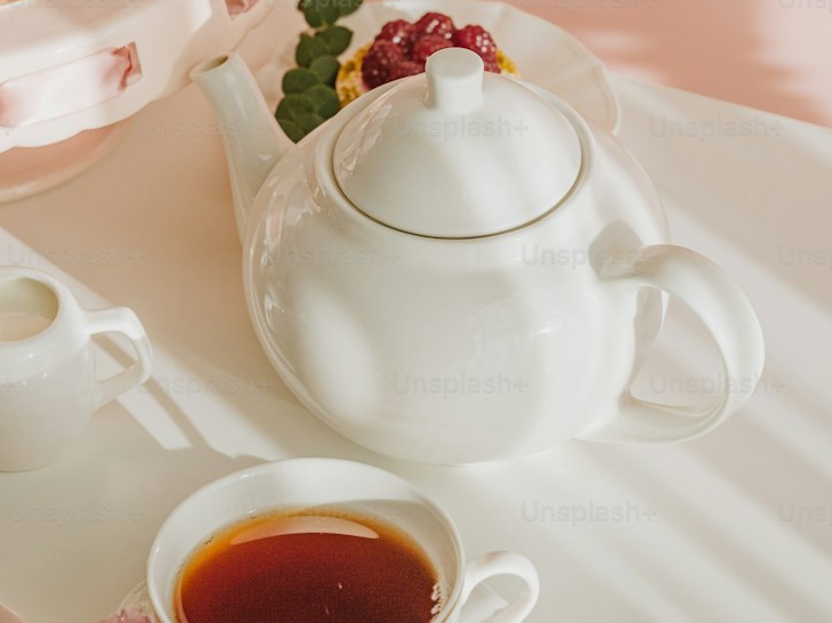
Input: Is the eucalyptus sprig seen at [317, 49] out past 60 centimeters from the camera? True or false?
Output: true
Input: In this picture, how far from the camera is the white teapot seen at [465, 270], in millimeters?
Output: It's 918 millimeters away.
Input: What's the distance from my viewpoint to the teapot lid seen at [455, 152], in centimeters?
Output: Approximately 91.7 centimeters.
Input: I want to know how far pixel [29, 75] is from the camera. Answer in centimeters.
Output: Somewhere near 99.5 centimeters.
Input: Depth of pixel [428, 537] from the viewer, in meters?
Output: 0.879 meters.
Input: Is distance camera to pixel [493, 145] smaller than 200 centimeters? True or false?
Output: true
